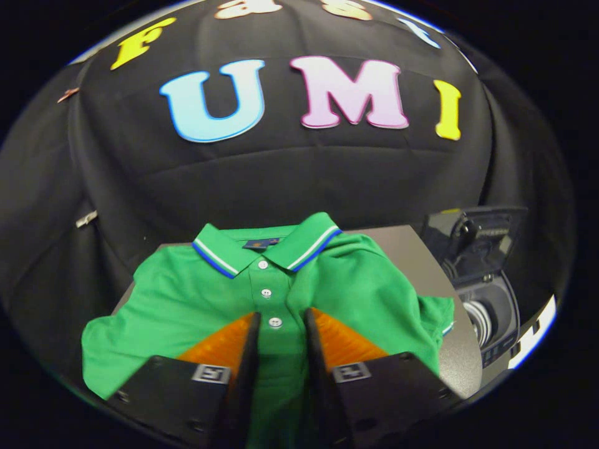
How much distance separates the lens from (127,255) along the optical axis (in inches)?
28.09

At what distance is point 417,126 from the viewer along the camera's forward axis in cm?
57.4

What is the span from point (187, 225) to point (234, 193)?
0.867 ft

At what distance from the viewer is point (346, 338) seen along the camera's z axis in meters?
0.10

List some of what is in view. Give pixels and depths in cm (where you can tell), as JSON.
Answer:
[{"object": "green polo shirt", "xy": [254, 299]}, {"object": "grey table", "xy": [410, 255], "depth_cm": 21.6}, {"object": "washing machine", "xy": [488, 305]}]

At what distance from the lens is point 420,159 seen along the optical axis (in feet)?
2.13

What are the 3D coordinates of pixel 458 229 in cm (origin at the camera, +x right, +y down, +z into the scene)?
(29.1, 0.5, 29.0)

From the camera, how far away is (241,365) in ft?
0.22

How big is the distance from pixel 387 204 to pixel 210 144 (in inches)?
26.91

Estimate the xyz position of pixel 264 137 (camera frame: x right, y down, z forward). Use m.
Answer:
(-0.106, -0.315, 0.583)

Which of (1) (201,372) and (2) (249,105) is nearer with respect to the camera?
(1) (201,372)

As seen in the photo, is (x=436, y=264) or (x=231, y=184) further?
(x=231, y=184)

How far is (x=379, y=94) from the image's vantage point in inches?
19.99

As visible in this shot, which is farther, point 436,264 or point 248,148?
point 248,148

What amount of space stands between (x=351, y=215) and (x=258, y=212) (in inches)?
13.86

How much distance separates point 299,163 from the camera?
641mm

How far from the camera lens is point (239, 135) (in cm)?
56.9

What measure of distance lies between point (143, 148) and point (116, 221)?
415 mm
